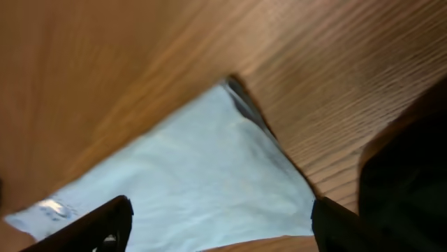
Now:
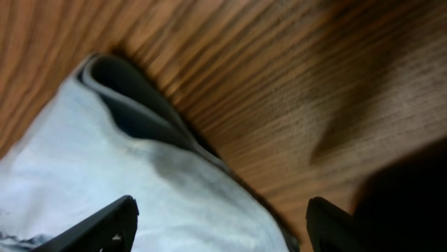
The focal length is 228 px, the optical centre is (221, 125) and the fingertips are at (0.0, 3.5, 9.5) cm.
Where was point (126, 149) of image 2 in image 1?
[233, 125]
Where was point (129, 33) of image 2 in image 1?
[242, 69]
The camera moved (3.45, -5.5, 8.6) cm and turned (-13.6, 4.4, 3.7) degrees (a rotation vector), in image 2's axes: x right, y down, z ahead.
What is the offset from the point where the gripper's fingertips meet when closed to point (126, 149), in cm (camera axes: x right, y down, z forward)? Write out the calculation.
Match in image 1: (233, 125)
Lens distortion: small
Corrected for the turn = (233, 125) rotated by (13.6, -4.4, -3.7) degrees = (214, 70)
Shift in x = 214 − 126 = 88 px
Pixels from centre = 214 − 221 = -7 px
Depth = (focal length × move right − pixels from centre × move ahead) / shift = (228 × 3.45 − (-7) × 8.6) / 88 = (786.6 − (-60.2)) / 88 = 846.8 / 88 = 9.6 cm
Right of the camera = (x − centre x) × depth / focal length = (126 − 221) × 9.6 / 228 = -4.0 cm
Down from the camera = (y − centre y) × depth / focal length = (149 − 125) × 9.6 / 228 = 1.0 cm
Offset = (right, down, depth) − fingertips = (-4.0, 1.0, 9.6) − (0.0, 3.5, 9.5) = (-4.0, -2.5, 0.1) cm
Would the fingertips close on that exact spot? no
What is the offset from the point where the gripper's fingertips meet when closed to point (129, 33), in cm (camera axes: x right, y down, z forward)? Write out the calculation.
Match in image 1: (242, 69)
Lens distortion: small
Corrected for the turn = (242, 69) rotated by (13.6, -4.4, -3.7) degrees = (220, 6)
Shift in x = 220 − 129 = 91 px
Pixels from centre = 220 − 221 = -1 px
Depth = (focal length × move right − pixels from centre × move ahead) / shift = (228 × 3.45 − (-1) × 8.6) / 91 = (786.6 − (-8.6)) / 91 = 795.2 / 91 = 8.7 cm
Right of the camera = (x − centre x) × depth / focal length = (129 − 221) × 8.7 / 228 = -3.5 cm
Down from the camera = (y − centre y) × depth / focal length = (33 − 125) × 8.7 / 228 = -3.5 cm
Offset = (right, down, depth) − fingertips = (-3.5, -3.5, 8.7) − (0.0, 3.5, 9.5) = (-3.5, -7.0, -0.8) cm
Would the fingertips close on that exact spot? no
